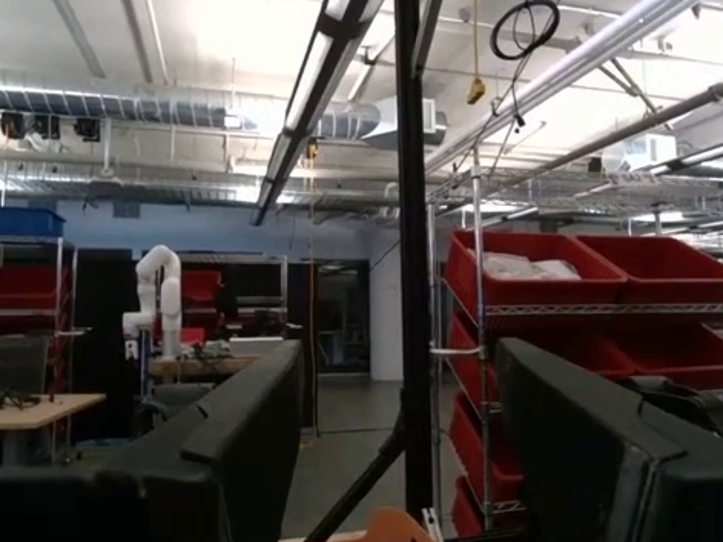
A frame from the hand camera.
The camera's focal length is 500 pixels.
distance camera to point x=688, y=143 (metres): 4.29
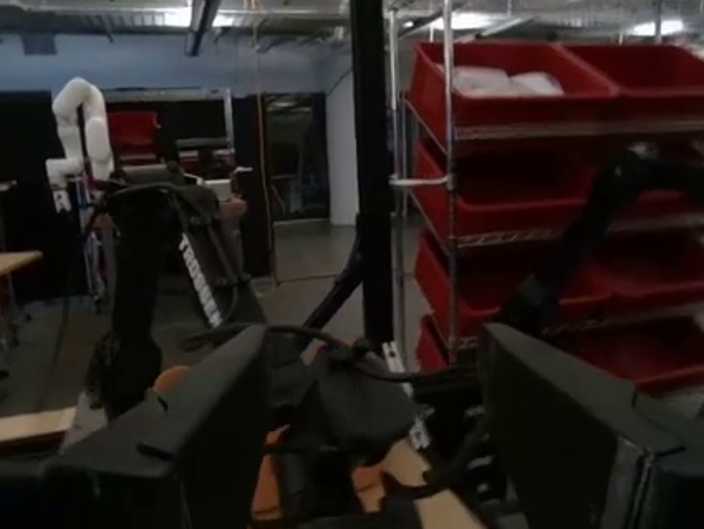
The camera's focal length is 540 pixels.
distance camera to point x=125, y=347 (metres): 0.64
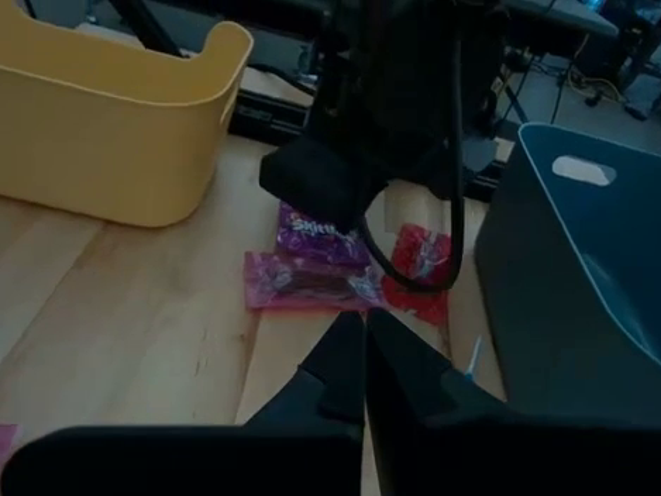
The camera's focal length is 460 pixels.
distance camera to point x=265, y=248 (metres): 0.37
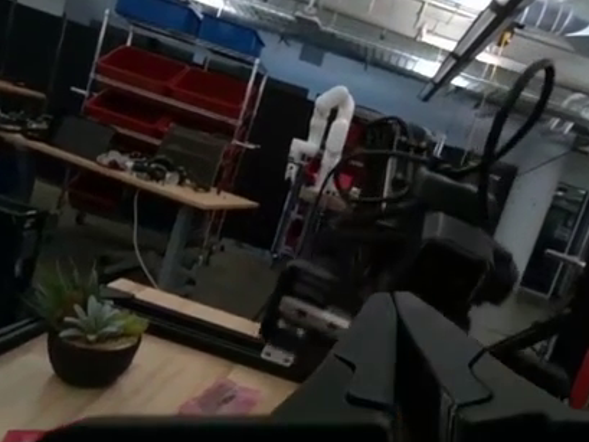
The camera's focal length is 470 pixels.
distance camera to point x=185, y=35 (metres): 3.51
